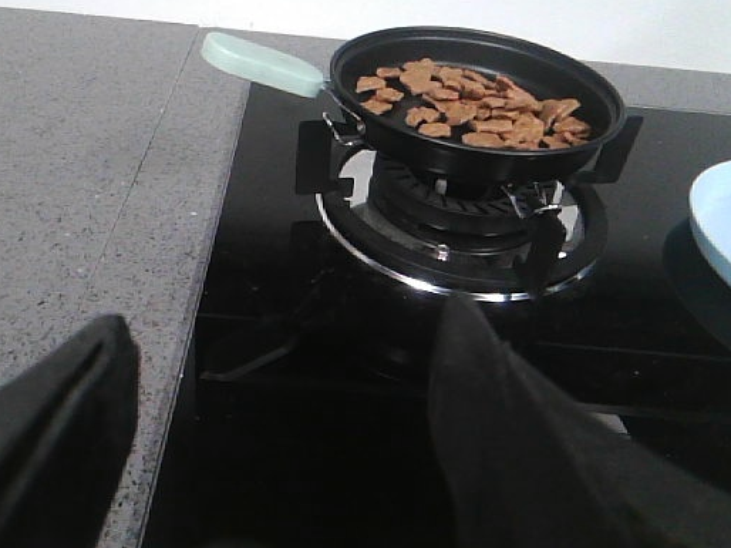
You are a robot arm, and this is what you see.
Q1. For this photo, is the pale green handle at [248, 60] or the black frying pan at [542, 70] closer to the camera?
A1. pale green handle

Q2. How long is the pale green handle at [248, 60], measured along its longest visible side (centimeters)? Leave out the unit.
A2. 6.3

